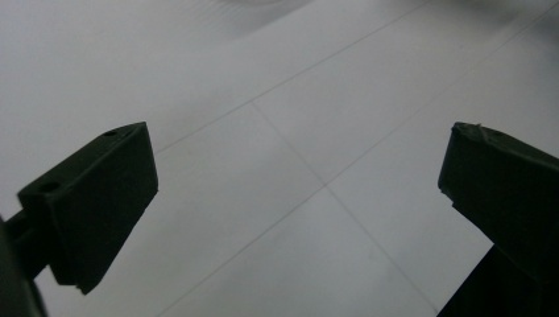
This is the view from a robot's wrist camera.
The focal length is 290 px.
More than 15 cm between the camera and the table sheet at column 290, row 164?
Yes
Tell me if pixel column 143, row 235 is farther away than pixel column 541, row 131.
No
Need depth of pixel column 350, row 237 from the camera. Measure in cm. No need to be exact.
Roughly 20 cm from the viewpoint.
Please report the distance between the lens and pixel column 28, row 139. Measure in cm. No need to be exact.
Depth: 20 cm.
i need the depth for pixel column 491, row 161
Measure in cm. No need to be exact.
7 cm.
Is it the case that pixel column 297, row 238 lies farther from the camera than pixel column 211, row 45?
No
Next, the distance between the table sheet at column 290, row 164 and pixel column 350, row 237. Measure in cm. No need to be exact.
Estimated: 7 cm.
